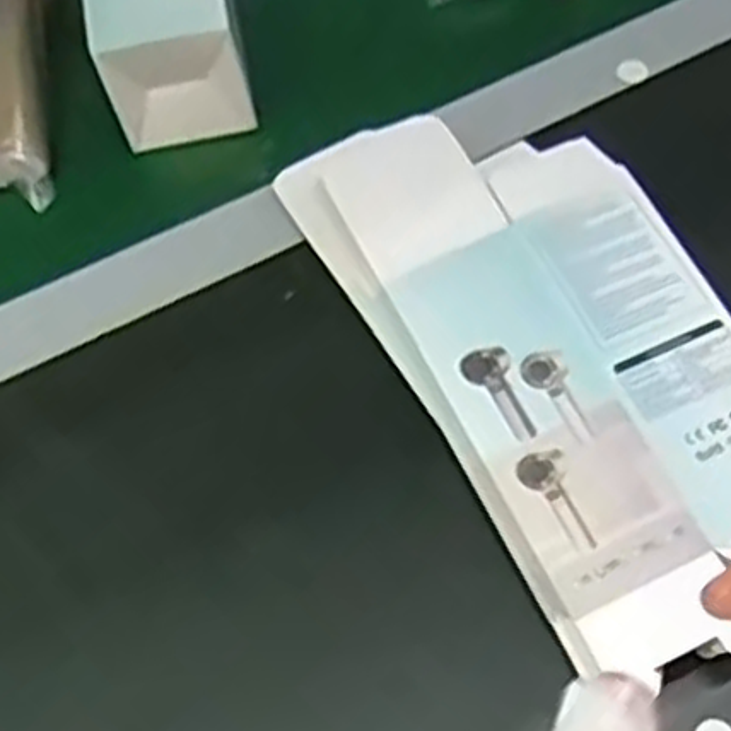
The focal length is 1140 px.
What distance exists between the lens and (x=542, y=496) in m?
0.410

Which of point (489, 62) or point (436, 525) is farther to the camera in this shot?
point (489, 62)

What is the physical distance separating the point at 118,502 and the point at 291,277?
0.393 feet

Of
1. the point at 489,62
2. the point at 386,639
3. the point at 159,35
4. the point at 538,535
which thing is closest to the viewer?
the point at 538,535

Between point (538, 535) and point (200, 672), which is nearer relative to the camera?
point (538, 535)

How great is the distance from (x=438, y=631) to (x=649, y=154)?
0.265 metres

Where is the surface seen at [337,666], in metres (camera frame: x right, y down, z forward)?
(-0.012, 0.120, 0.450)

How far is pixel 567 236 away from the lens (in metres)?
0.472

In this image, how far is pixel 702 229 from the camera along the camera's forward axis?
21.83 inches

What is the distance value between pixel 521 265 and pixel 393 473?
100 mm

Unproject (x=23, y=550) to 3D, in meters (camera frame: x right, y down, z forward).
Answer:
(-0.134, 0.074, 0.468)

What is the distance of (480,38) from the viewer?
686mm

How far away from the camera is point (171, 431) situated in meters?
0.475

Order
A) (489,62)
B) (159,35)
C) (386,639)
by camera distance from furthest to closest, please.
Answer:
1. (489,62)
2. (159,35)
3. (386,639)

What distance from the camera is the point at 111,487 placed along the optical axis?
0.473 meters

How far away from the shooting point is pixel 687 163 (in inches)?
21.50

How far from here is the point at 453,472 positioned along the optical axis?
44.4cm

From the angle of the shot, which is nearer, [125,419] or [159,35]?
[125,419]

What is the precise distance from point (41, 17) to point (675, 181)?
12.46 inches

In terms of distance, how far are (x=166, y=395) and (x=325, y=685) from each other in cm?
13.4

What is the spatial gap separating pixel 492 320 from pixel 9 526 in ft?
0.683

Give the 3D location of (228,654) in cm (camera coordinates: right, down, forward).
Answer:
(-5.5, 11.6, 45.6)

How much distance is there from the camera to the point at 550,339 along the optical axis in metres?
0.445
